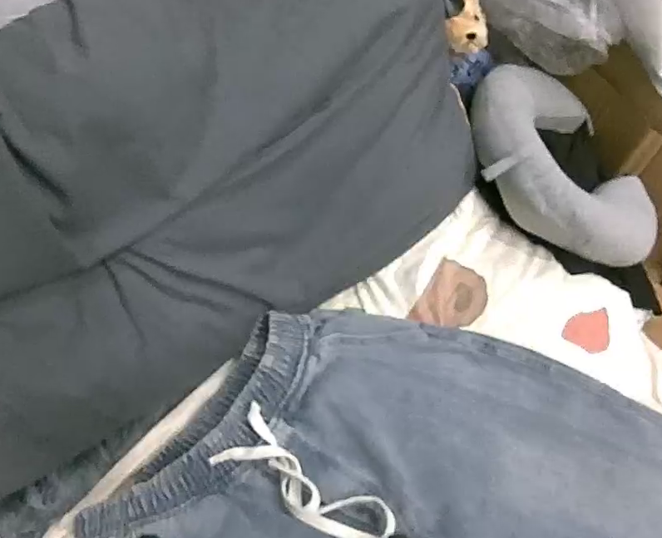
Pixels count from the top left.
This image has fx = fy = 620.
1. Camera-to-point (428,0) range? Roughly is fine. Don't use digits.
Five hundred seventy-five millimetres
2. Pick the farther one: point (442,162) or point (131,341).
Point (442,162)
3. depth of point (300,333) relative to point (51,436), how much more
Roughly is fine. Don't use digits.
One hundred fifty-six millimetres
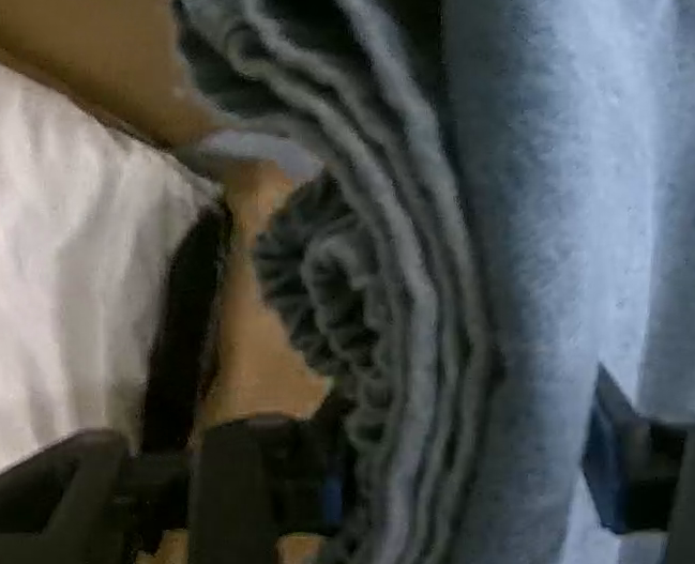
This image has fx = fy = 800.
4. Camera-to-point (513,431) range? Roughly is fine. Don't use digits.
One hundred two millimetres
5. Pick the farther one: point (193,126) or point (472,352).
Point (193,126)
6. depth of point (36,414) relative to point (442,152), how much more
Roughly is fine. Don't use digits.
Four hundred five millimetres
